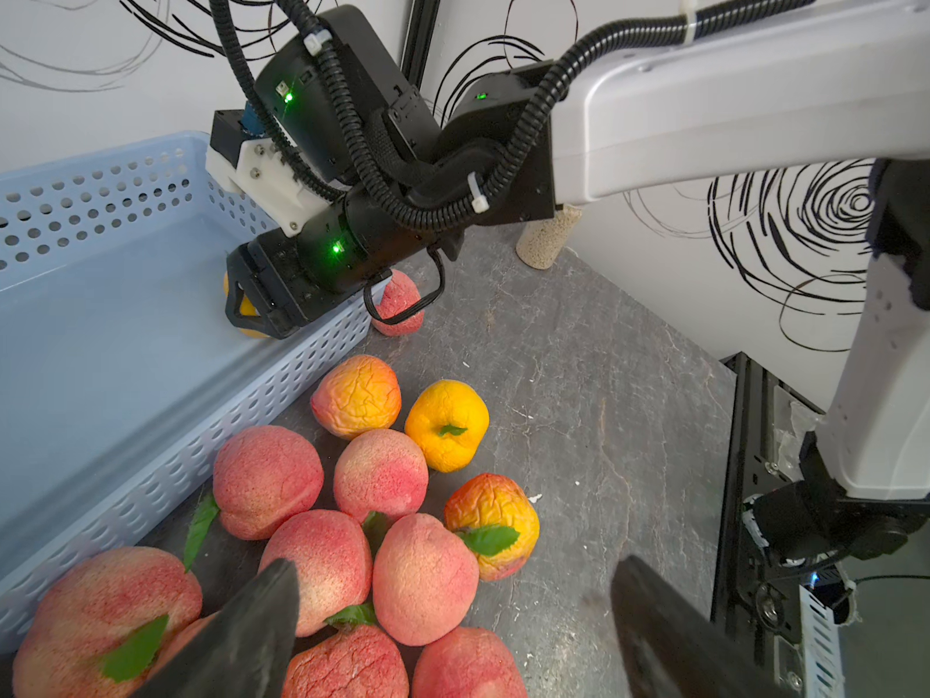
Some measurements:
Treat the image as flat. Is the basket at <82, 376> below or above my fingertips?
above
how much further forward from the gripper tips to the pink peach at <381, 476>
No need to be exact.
roughly 6 inches
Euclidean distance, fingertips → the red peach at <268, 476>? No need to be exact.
roughly 8 inches
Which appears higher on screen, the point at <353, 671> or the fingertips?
the fingertips
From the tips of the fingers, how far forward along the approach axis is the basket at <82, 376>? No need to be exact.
roughly 8 inches
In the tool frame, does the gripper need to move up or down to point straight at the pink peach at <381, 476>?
down
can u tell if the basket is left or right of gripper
left
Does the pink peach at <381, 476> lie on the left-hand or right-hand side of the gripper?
left
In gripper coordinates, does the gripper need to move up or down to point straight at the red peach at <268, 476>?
down
